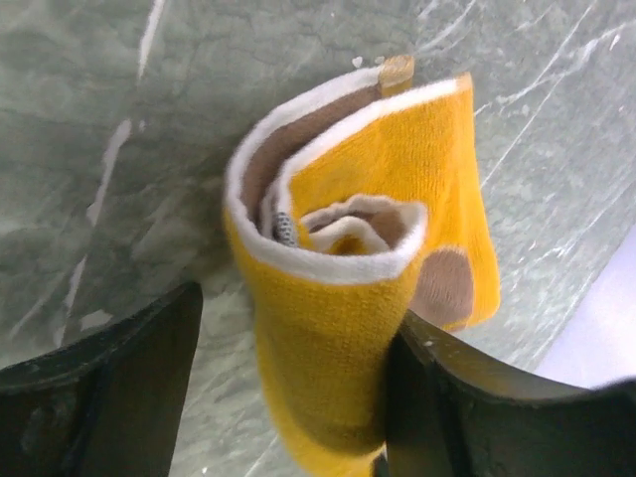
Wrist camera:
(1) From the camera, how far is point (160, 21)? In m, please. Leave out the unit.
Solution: 0.104
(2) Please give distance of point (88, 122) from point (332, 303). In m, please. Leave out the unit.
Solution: 0.075
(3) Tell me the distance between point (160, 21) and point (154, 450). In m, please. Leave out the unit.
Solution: 0.105
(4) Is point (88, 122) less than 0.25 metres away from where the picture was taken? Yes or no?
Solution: yes
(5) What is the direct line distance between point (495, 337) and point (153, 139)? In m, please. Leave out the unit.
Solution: 0.366
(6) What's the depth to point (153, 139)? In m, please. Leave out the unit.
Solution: 0.117
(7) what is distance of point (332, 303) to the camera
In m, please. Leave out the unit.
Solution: 0.095
